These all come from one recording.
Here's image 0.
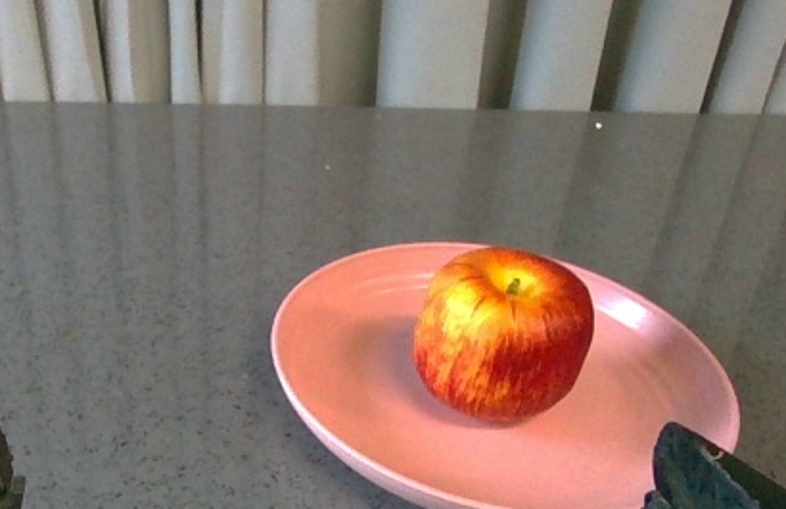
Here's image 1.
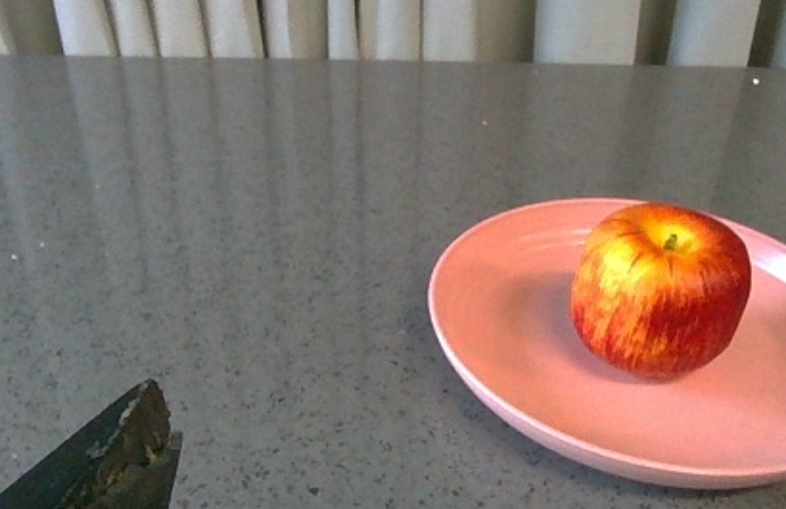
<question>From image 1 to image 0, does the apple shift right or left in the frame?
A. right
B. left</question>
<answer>B</answer>
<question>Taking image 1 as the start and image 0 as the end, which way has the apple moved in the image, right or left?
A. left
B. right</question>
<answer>A</answer>
